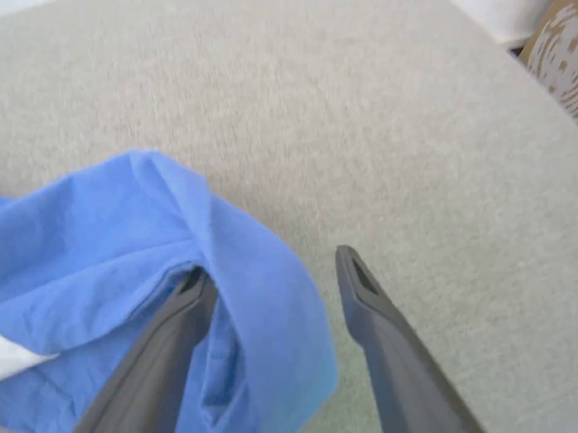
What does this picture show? A crumpled piece of blue fabric lies on a greyish-beige surface, with part of it between the dark fingers of a gripper.
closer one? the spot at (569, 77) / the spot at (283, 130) the spot at (283, 130)
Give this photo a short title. Blue fabric by a gripper
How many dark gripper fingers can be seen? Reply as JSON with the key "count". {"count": 2}
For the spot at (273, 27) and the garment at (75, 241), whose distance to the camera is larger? the spot at (273, 27)
